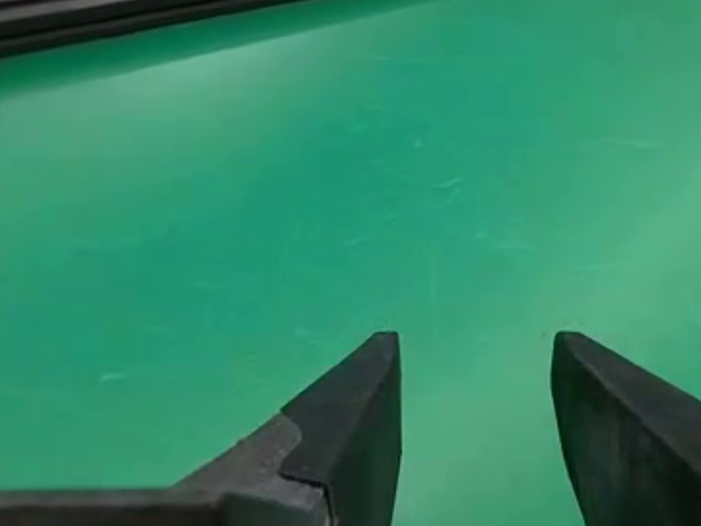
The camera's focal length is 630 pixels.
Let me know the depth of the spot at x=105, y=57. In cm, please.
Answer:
29.7 cm
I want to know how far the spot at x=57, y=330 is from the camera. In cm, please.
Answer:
20.5 cm
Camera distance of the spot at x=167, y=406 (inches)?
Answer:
7.6 in
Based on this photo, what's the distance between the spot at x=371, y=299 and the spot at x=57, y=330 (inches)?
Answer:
4.0 in
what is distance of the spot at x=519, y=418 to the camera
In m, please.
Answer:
0.208 m
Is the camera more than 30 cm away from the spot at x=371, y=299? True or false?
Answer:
False
